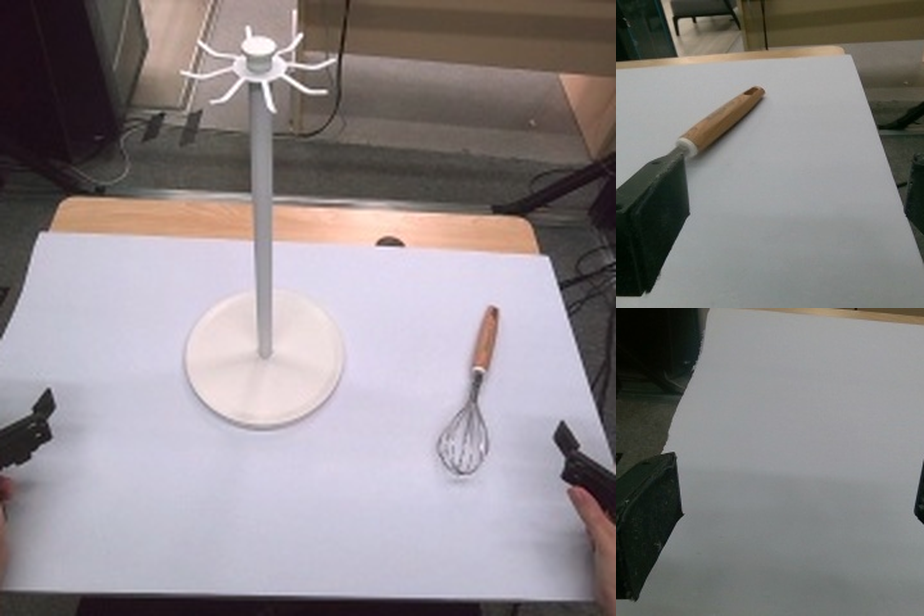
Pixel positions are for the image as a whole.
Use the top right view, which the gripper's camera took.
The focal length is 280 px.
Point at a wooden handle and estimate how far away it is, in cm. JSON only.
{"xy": [721, 118], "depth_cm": 24.7}
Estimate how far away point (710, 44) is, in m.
3.005
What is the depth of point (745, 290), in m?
0.142
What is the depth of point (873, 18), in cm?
138.7
